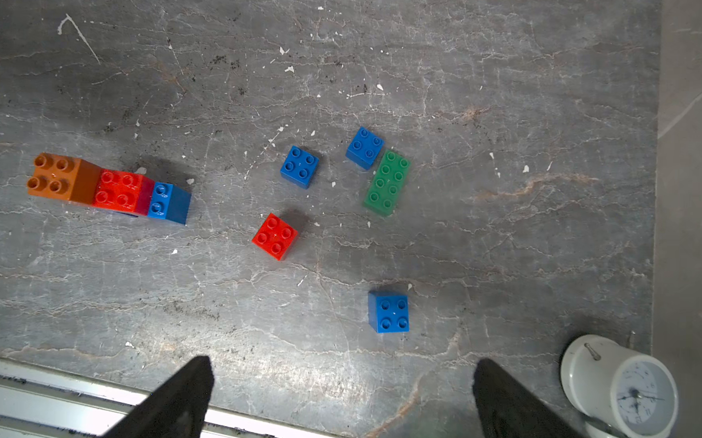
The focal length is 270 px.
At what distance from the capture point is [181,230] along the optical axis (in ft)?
0.922

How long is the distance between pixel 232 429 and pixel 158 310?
13.2 cm

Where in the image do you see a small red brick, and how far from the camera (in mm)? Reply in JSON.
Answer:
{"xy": [275, 235], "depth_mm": 255}

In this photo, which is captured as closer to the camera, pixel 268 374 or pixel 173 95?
pixel 268 374

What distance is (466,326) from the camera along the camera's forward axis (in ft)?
1.003

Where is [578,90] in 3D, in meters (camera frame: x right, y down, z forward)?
(0.309, -0.164, 0.371)

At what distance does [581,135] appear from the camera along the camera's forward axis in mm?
361

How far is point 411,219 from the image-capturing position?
1.033ft

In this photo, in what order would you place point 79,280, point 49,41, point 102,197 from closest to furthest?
point 102,197 → point 79,280 → point 49,41

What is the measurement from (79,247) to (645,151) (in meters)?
0.690

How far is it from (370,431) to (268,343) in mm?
135

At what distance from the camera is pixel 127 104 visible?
292 millimetres

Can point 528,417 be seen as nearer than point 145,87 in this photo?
Yes

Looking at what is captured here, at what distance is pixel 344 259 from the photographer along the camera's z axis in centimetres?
29.8

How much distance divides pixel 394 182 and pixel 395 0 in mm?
239

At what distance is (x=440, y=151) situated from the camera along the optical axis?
0.332 m

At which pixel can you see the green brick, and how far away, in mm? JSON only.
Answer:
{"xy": [387, 182], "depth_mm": 296}

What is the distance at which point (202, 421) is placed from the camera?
0.299ft

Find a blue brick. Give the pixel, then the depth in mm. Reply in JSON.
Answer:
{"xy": [299, 167], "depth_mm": 287}

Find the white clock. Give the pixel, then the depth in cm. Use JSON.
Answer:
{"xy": [624, 395], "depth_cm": 26.8}

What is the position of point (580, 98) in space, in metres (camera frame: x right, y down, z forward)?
(0.312, -0.153, 0.370)
